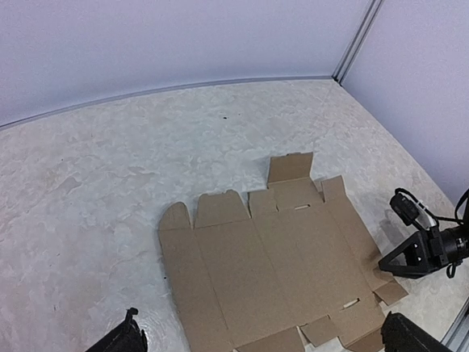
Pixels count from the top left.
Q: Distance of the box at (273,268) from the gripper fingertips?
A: 30.1 cm, roughly.
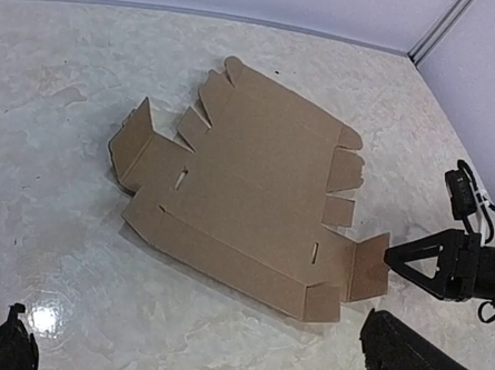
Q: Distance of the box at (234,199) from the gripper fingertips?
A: 34.8 cm, roughly.
